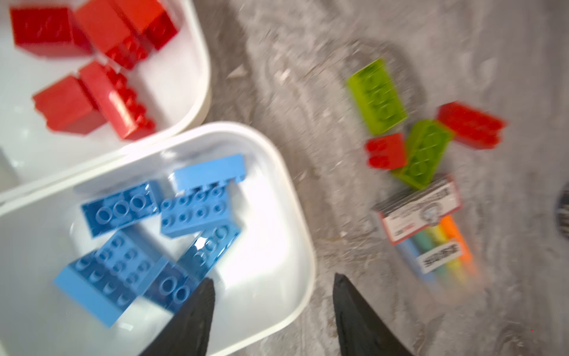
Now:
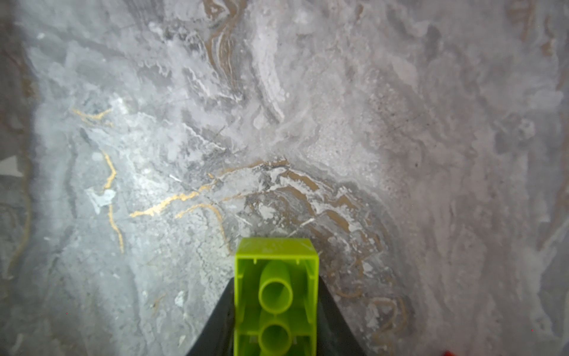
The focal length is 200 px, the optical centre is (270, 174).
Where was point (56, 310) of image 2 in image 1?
[273, 133]
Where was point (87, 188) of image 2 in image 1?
[276, 73]
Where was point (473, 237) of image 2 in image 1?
[439, 53]
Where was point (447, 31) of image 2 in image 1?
out of view
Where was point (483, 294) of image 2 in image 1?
[448, 77]
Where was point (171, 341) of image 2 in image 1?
[326, 134]
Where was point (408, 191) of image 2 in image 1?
[409, 40]
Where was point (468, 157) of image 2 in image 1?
[430, 19]
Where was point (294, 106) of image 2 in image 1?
[355, 14]
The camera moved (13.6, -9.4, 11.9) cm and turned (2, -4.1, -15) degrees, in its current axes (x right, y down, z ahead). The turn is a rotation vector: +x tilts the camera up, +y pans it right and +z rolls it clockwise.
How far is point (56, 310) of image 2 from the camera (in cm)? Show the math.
In image 1: (273, 133)
Lens distortion: small, but non-square pixels can throw off triangulation
Estimated depth: about 10.0 cm
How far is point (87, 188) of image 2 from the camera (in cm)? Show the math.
In image 1: (276, 73)
Lens distortion: small, but non-square pixels can throw off triangulation
Estimated depth: about 9.7 cm
